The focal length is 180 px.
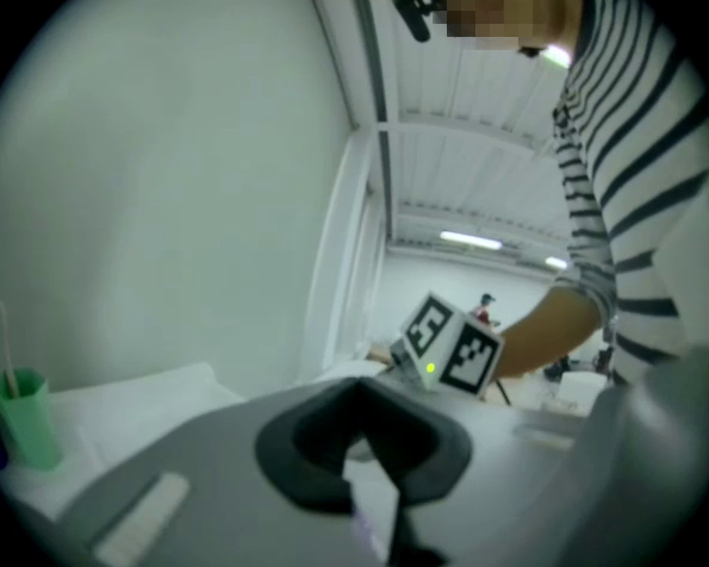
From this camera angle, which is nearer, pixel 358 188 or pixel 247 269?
pixel 247 269

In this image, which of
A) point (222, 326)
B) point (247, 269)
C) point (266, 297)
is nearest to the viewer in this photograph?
point (222, 326)

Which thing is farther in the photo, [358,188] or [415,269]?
[415,269]

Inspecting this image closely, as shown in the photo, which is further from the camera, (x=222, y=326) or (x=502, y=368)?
(x=222, y=326)

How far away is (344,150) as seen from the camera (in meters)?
1.259

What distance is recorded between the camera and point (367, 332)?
2.893 m

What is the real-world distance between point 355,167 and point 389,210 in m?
1.752

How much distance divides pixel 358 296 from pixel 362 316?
0.241 meters

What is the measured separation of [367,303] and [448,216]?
76.73 inches

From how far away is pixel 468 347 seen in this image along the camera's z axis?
0.123 m

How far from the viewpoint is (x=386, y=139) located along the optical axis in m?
1.561

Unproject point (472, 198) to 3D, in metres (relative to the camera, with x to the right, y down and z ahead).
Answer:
(1.725, -1.262, 2.222)

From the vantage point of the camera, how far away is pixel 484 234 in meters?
2.804

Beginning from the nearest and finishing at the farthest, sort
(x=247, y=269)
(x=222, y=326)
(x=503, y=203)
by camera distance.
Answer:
(x=222, y=326)
(x=247, y=269)
(x=503, y=203)

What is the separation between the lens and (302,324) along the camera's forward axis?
1.070 metres

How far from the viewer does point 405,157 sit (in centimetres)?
185.9

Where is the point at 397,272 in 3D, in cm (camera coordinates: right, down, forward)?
(99.1, -26.4, 407.9)

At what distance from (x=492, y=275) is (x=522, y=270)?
0.698m

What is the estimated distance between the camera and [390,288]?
13.272 ft

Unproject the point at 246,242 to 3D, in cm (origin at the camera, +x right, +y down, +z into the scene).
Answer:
(-38.1, -14.6, 57.1)

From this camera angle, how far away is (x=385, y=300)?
4.023 meters

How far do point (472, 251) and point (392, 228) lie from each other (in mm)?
1850

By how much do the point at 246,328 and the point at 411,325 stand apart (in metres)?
0.663
